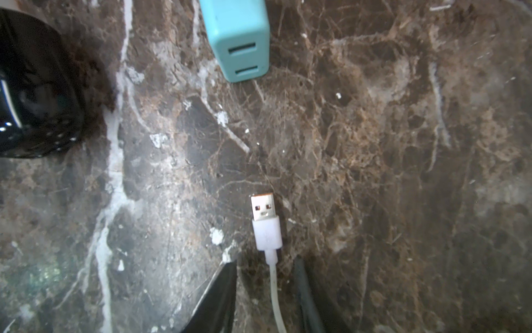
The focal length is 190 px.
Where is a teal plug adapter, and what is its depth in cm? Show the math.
Position in the image: (238, 38)
Opposite edges: (209, 43), (269, 30)
Size in the image = sqrt((269 - 209)**2 + (43 - 30)**2) = 61 px
Physical size ~ 2.5 cm
Depth = focal length * physical size / size in the image = 190 * 2.5 / 61 = 7.8 cm
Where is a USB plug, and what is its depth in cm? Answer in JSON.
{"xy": [265, 219], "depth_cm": 10.3}
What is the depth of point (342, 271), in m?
0.106
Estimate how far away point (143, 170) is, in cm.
11.0
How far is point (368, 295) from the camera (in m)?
0.106
